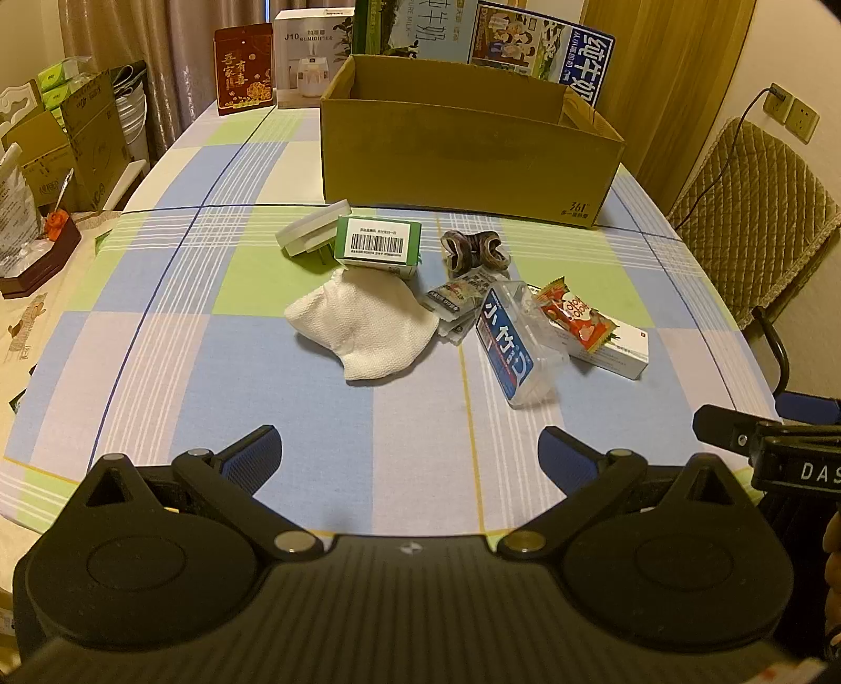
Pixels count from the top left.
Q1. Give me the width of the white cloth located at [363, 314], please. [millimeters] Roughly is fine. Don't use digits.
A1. eighty-seven millimetres

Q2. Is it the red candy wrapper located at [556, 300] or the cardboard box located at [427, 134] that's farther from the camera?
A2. the cardboard box

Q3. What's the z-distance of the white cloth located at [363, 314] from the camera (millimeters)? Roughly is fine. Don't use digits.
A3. two hundred eighty millimetres

